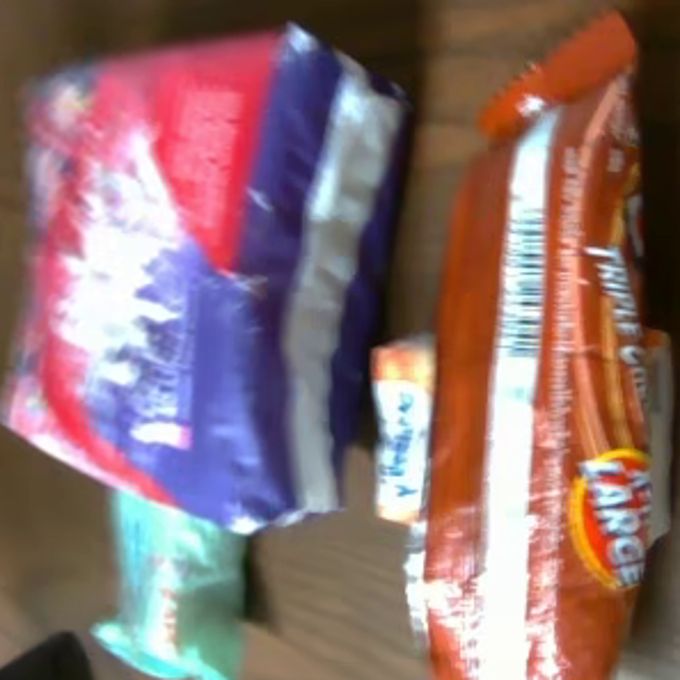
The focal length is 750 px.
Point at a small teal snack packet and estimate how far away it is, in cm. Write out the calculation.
Position in the image: (172, 637)
Edge pixels: (122, 588), (243, 603)
Apparent span = sqrt((243 - 122)**2 + (603 - 588)**2) = 122 px
True span ~ 4.6 cm
Depth = focal length * true span / apparent span = 750 * 4.6 / 122 = 28.3 cm
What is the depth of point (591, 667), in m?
0.160
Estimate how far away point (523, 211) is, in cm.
15.5
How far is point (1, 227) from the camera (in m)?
0.386
